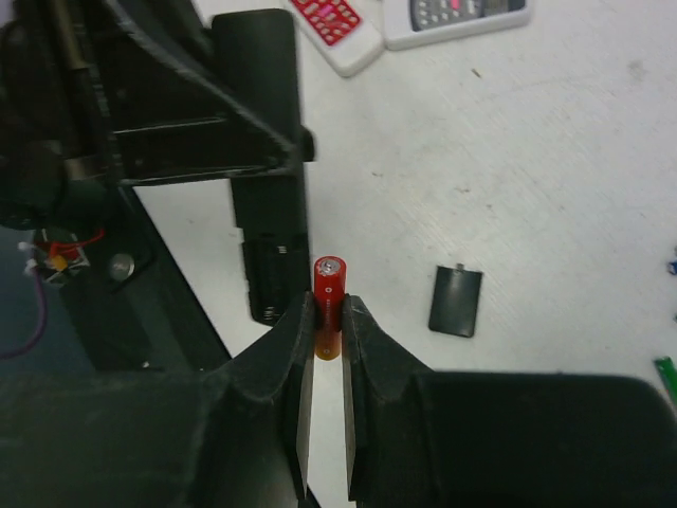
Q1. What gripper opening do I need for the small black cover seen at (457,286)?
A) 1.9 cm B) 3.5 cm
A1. B)

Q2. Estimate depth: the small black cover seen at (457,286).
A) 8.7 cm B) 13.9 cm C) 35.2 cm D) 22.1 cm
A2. C)

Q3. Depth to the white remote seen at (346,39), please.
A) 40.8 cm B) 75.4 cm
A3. A)

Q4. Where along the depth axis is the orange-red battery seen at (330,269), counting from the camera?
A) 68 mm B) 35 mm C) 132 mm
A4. C)

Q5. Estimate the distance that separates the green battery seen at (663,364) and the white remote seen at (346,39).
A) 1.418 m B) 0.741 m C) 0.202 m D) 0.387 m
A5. D)

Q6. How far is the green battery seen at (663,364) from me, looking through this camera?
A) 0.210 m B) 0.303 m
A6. B)

